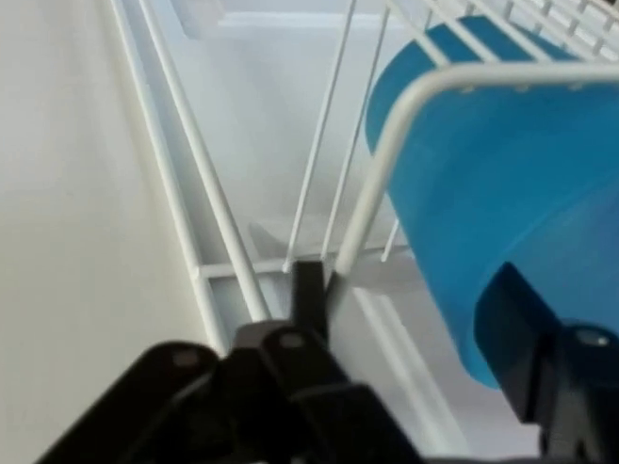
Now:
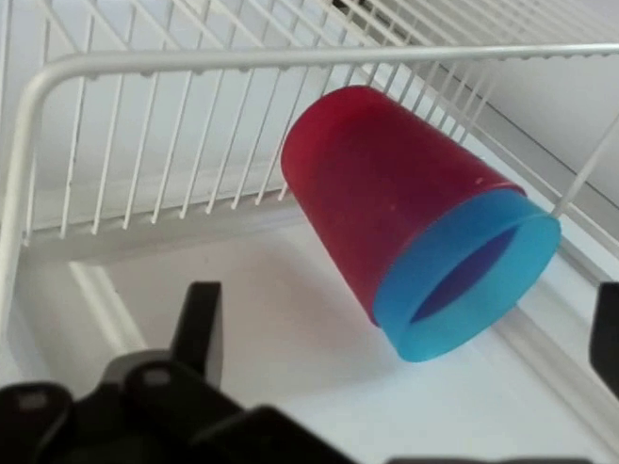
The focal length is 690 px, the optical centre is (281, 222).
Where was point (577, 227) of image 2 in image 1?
out of view
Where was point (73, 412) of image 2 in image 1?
on the gripper
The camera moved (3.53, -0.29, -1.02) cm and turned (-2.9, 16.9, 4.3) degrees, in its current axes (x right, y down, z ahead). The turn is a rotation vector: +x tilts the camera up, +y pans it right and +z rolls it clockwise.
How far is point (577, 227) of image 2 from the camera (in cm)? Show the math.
Same point in image 1: out of view, so can't triangulate
Depth ≈ 37.6 cm
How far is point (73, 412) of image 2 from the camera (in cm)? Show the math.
Same point in image 1: it moves with the camera, so can't triangulate
Depth ≈ 11.0 cm
